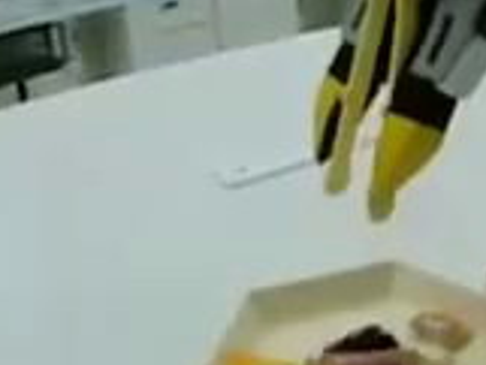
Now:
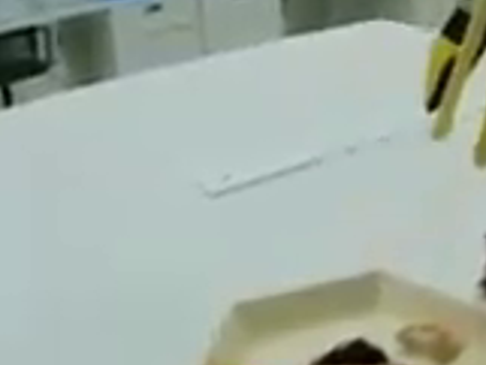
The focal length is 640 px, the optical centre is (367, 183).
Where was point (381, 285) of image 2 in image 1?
[395, 274]
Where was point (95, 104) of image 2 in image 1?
[109, 99]
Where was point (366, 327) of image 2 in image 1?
[380, 314]
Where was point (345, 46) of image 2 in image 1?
hidden
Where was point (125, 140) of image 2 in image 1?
[141, 133]
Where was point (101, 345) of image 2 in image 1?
[118, 331]
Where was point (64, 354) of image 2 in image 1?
[82, 340]
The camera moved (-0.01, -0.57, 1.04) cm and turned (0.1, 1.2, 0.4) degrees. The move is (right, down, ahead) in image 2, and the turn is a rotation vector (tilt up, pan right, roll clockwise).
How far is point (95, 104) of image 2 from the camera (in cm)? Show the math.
In image 1: (109, 99)
Lens distortion: too large to triangulate
Depth by eye ≈ 104.8 cm
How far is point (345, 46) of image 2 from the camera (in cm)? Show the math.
In image 1: hidden, so can't triangulate
Depth by eye ≈ 131.9 cm
